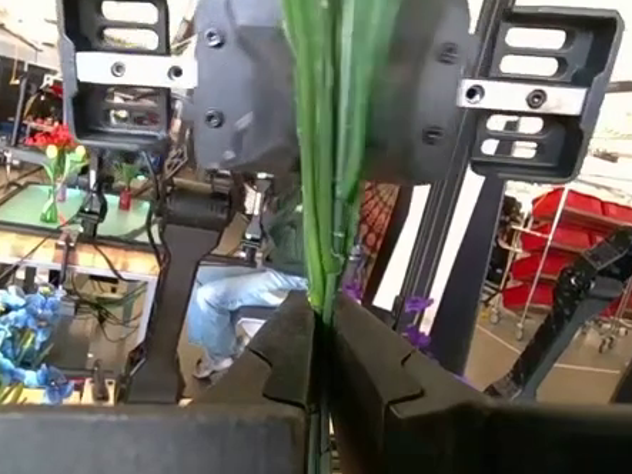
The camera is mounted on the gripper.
Of the two, the point at (133, 461) and the point at (461, 373), the farther is the point at (461, 373).
The z-distance from the camera to the point at (589, 30) is 6.3 inches.
The scene depth at the point at (19, 190) is 80.3 inches.
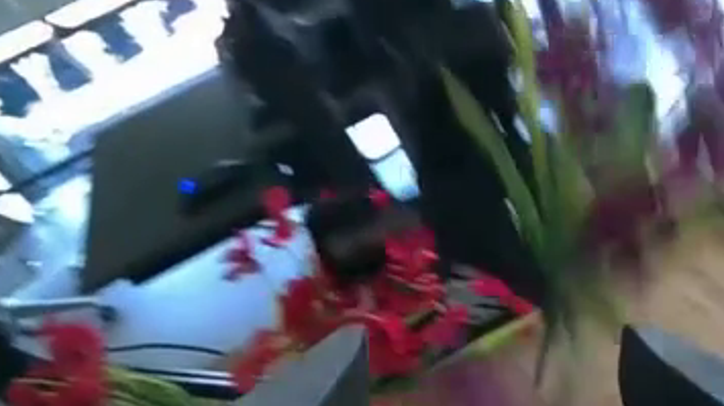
Of the two, the point at (35, 62) and the point at (111, 162), the farther is the point at (35, 62).
The z-distance from the camera to the point at (525, 247) is 11.6 inches.
The scene depth at the point at (76, 135) is 127.7 inches.
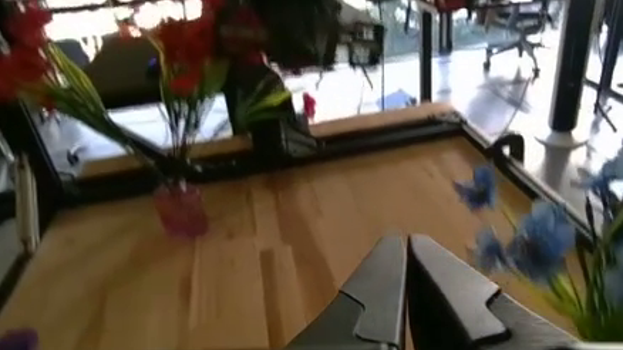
Of the two, the point at (461, 343) and the point at (566, 128), the farther is the point at (566, 128).
The z-distance from the camera to the point at (280, 335) is 20.3 inches.
The scene depth at the point at (280, 128) is 32.7 inches.
